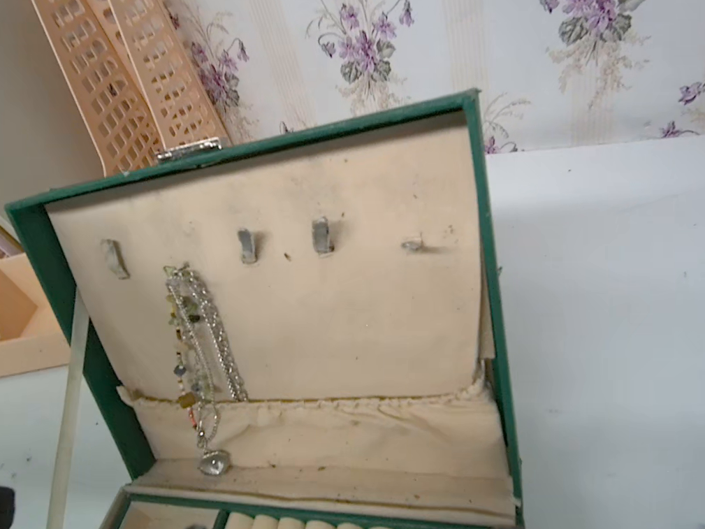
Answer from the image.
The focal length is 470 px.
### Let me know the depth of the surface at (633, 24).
44.6cm

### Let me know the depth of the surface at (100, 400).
26.9cm

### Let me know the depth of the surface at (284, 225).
21.6cm

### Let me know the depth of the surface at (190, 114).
59.1cm

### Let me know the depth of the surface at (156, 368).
27.0cm

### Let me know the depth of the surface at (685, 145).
44.5cm

